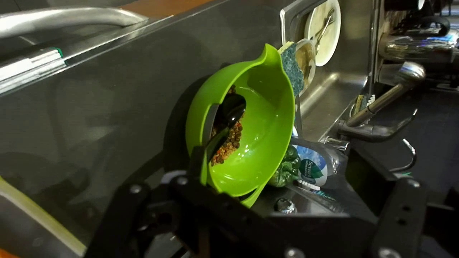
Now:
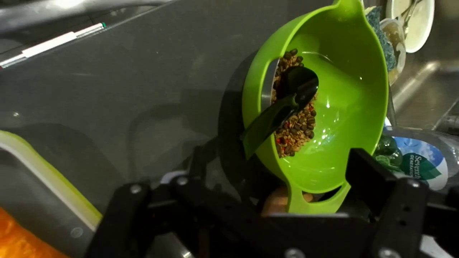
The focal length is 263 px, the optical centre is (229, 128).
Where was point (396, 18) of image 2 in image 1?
[311, 38]
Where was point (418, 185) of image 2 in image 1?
on the gripper
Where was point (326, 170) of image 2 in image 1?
[245, 177]
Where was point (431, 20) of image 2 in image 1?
[337, 40]
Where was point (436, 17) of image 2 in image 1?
[341, 38]
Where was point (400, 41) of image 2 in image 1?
[312, 58]
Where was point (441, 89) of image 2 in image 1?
[338, 96]
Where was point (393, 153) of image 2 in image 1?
[295, 159]
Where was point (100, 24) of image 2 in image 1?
[56, 50]
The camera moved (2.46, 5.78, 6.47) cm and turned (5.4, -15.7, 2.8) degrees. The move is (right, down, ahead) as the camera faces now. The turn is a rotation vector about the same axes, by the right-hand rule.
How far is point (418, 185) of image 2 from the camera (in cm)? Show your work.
Same point in image 1: it moves with the camera, so can't triangulate
Depth by eye ≈ 11.4 cm
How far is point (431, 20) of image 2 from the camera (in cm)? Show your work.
Same point in image 1: (337, 40)
Lens distortion: small
Corrected for the turn = (337, 40) rotated by (-5.4, 15.7, -2.8) degrees = (425, 47)
Disparity in y = 47 - 20 = 27 px
Pixels from centre = 47 - 128 = -81 px
Depth = (focal length · move down - pixels from centre · move ahead) / disparity = (263 · 5.78 - (-81) · 6.47) / 27 = (1520.14 - (-524.07)) / 27 = 2044.21 / 27 = 75.7 cm
